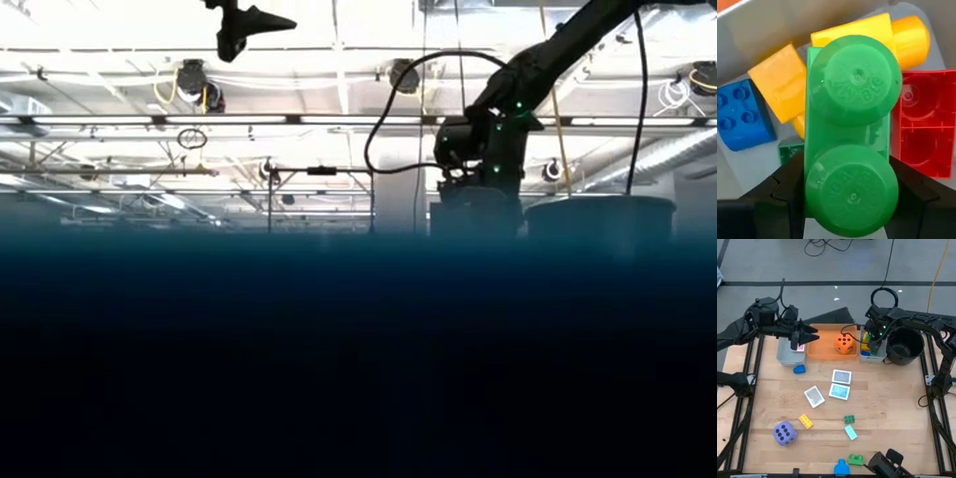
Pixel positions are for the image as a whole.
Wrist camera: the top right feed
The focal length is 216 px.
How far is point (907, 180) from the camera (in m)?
0.071
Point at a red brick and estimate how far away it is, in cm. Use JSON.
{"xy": [929, 119], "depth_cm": 12.9}
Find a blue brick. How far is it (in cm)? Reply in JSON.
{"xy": [736, 114], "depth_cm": 14.1}
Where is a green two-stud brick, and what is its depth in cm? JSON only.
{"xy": [852, 133], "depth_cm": 7.5}
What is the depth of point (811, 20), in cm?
11.4
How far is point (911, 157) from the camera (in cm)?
13.2
